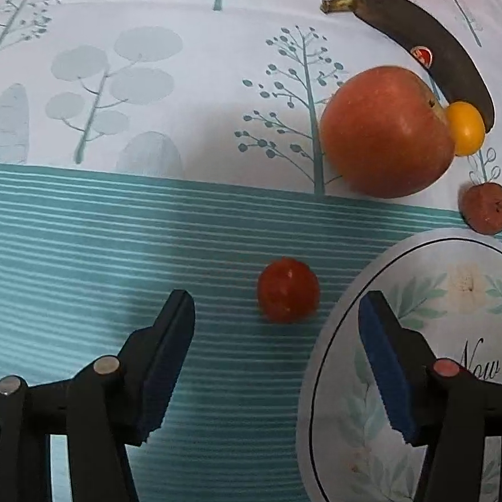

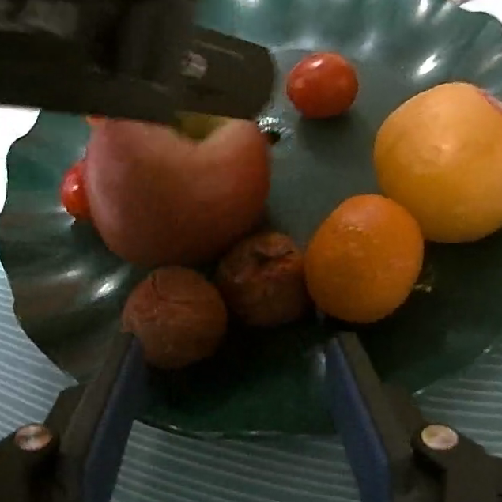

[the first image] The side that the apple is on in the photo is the right.
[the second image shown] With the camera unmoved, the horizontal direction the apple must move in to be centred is right.
